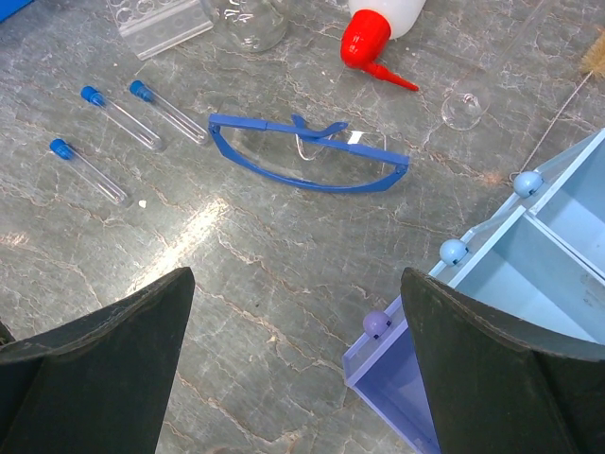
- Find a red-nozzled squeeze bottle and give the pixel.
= [373, 32]
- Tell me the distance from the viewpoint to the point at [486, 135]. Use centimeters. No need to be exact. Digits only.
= 31
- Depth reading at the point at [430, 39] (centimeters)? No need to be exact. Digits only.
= 33
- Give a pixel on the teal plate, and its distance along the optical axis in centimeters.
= no teal plate in this image
